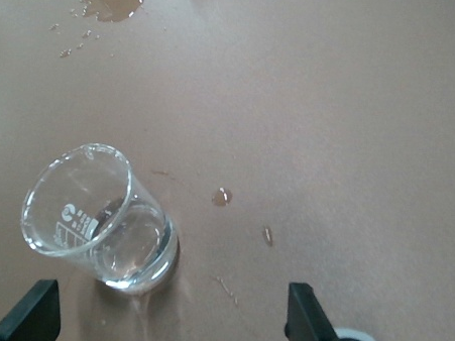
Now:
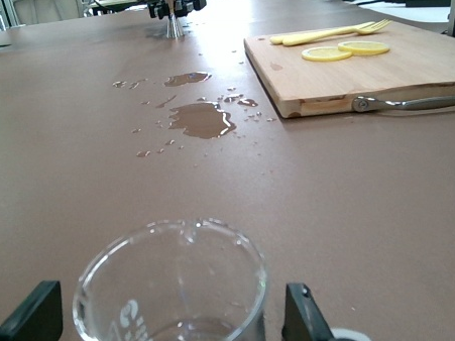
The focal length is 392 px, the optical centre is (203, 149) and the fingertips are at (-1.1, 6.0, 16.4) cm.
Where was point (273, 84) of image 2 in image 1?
out of view
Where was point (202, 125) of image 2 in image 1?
[113, 5]
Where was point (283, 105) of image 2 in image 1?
out of view
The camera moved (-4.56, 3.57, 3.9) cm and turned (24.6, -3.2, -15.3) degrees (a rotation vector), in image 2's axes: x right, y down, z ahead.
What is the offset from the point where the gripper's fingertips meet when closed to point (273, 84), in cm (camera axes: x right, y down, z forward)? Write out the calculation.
Same point in image 1: out of view, so can't triangulate
Estimated depth ≈ 38.0 cm
Right of the camera = (x - centre x) * depth / focal length = (273 - 203) * 38.0 / 392 = 6.8 cm
Down from the camera = (y - centre y) * depth / focal length = (84 - 149) * 38.0 / 392 = -6.3 cm
From the fingertips = (right, down, depth) - fingertips = (6.8, -6.3, 38.0) - (-1.1, 6.0, 16.4) = (7.9, -12.3, 21.6) cm
Would closing now pinch that exact spot? no
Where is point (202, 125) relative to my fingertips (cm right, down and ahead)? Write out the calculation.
Same point in image 1: (113, 5)
Lens distortion: small
Without the rotation = (113, 5) rotated by (-24.6, 3.2, 15.3) degrees = (157, 164)
Disparity in x = 157 - 202 = -45 px
Pixels from centre = 157 - 203 = -46 px
Depth = (focal length * move right - pixels from centre * move ahead) / disparity = (392 * (-4.56) - (-46) * 3.9) / (-45) = (-1787.52 - (-179.4)) / (-45) = -1608.12 / (-45) = 35.7 cm
Right of the camera = (x - centre x) * depth / focal length = (202 - 203) * 35.7 / 392 = -0.1 cm
Down from the camera = (y - centre y) * depth / focal length = (125 - 149) * 35.7 / 392 = -2.2 cm
From the fingertips = (right, down, depth) - fingertips = (-0.1, -2.2, 35.7) - (-1.1, 6.0, 16.4) = (1.0, -8.2, 19.3) cm
Would closing now pinch that exact spot? no
